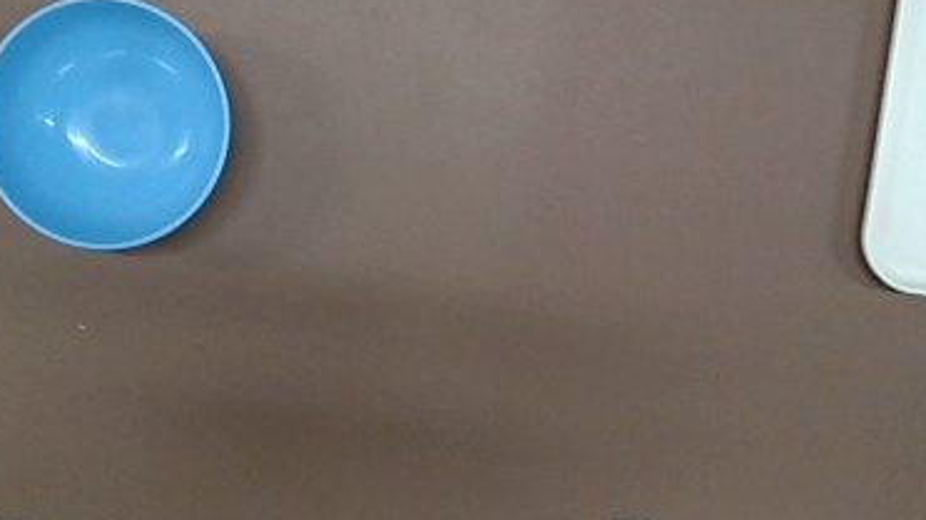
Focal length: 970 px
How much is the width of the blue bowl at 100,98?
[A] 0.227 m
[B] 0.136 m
[B]
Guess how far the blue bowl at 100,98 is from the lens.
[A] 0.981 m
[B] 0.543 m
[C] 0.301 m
[B]
